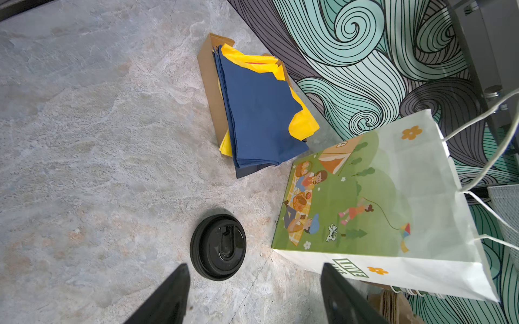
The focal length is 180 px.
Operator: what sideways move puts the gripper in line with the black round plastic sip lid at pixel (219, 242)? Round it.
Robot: I'd say 2 inches left.
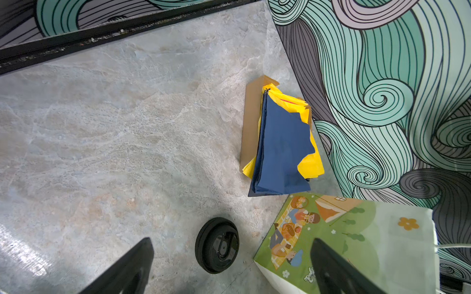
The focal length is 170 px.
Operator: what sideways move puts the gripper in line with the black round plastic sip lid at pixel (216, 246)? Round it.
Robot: I'd say 1 inch left.
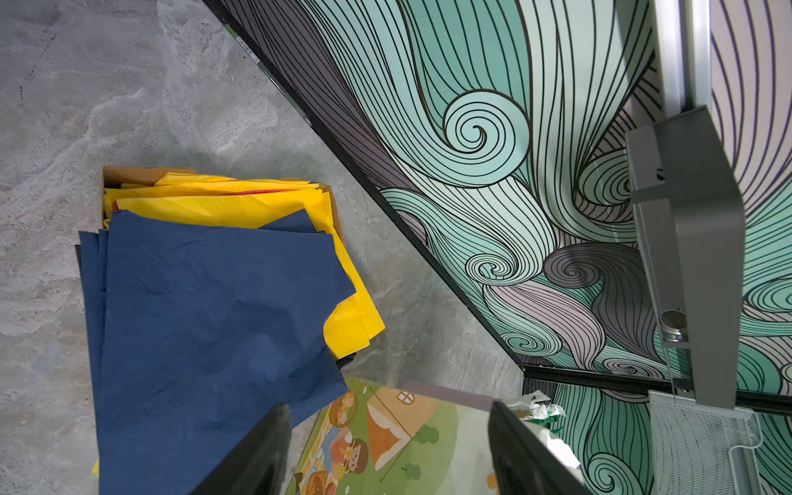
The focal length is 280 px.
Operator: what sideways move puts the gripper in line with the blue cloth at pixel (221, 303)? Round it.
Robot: I'd say 6 inches left.
